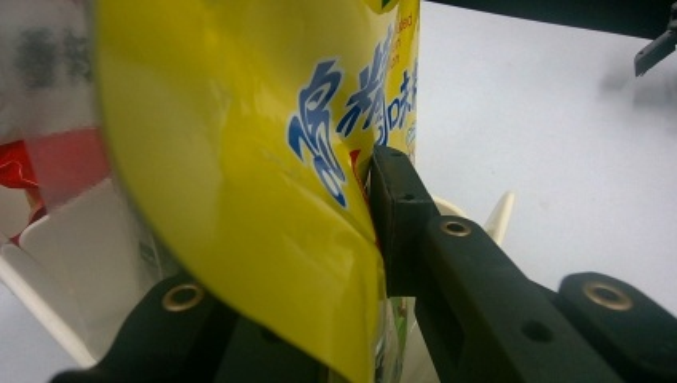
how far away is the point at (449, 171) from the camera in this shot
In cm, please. 27 cm.
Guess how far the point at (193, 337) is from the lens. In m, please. 0.05 m.
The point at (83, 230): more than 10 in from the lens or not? No.
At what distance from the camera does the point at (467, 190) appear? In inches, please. 10 in.
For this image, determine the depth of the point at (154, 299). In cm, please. 6 cm.
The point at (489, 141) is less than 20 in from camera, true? Yes.
